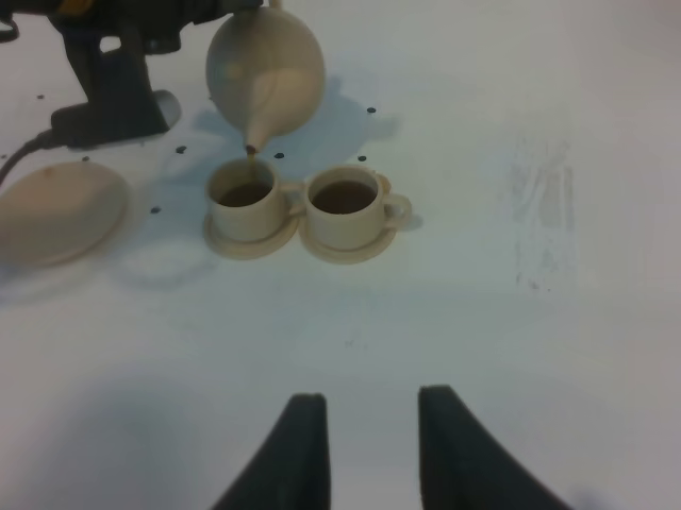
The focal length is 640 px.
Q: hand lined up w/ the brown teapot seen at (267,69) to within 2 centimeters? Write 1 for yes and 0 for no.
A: 0
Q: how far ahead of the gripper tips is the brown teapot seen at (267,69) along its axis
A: Close to 12.0 inches.
